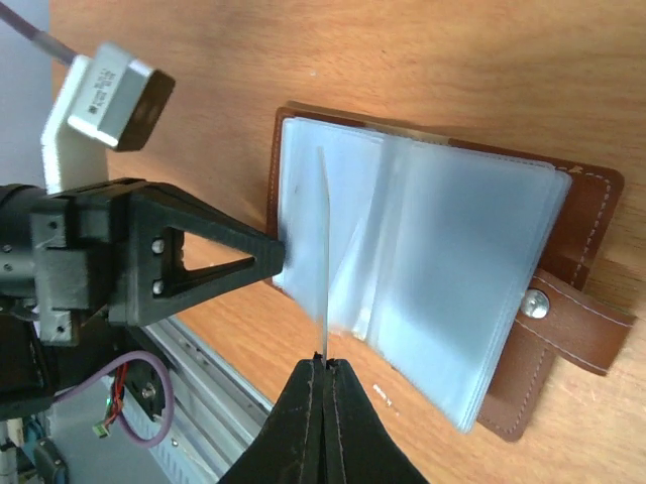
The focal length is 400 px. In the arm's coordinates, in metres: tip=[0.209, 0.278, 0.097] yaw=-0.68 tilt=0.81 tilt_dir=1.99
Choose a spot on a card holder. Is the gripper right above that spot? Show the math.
Card holder: pixel (581, 332)
Spot straight below the gripper: (447, 317)
Offset right in the picture ~ 0.040 m
Offset up in the picture ~ 0.001 m
Picture right, in the arm's axes = (cos(yaw), sin(yaw)) = (cos(-0.68), sin(-0.68)) = (0.778, -0.629)
Picture up, in the arm's axes = (-sin(yaw), cos(yaw)) = (0.629, 0.778)
Move = offset right * picture right + offset up * picture up = 0.040 * (0.778, -0.629) + 0.001 * (0.629, 0.778) = (0.032, -0.024) m
Goal = tip + move = (0.209, 0.278) + (0.032, -0.024) = (0.241, 0.254) m
Length of the move = sqrt(0.032**2 + (-0.024)**2) = 0.040 m
Lined up (within 0.02 m)? 0.040 >= 0.02, so no
